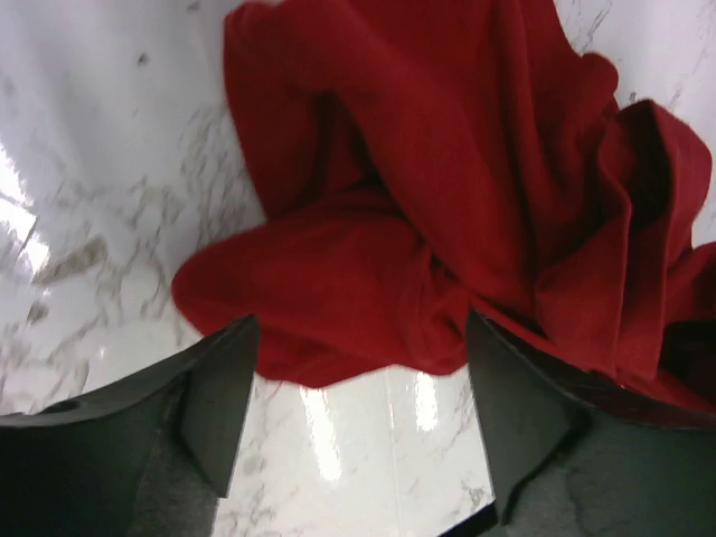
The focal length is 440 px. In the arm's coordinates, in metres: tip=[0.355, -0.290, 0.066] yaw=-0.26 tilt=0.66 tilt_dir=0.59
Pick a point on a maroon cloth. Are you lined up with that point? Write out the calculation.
Maroon cloth: pixel (535, 206)
Spot straight below the gripper: (329, 295)
Gap right in the image ≈ 0.092 m
Gap up in the image ≈ 0.027 m
Image right, in the arm's axes = (cos(yaw), sin(yaw)) = (cos(-0.26), sin(-0.26)) = (0.966, -0.257)
Image up, in the arm's axes = (-sin(yaw), cos(yaw)) = (0.257, 0.966)
Move = gap right × image right + gap up × image up = 0.092 × (0.966, -0.257) + 0.027 × (0.257, 0.966) = (0.096, 0.002) m
Goal = tip + move = (0.355, -0.290) + (0.096, 0.002) = (0.451, -0.288) m
Distance to move = √(0.096² + 0.002²) = 0.096 m
Lined up (within 0.02 m)? 0.096 ≥ 0.02, so no
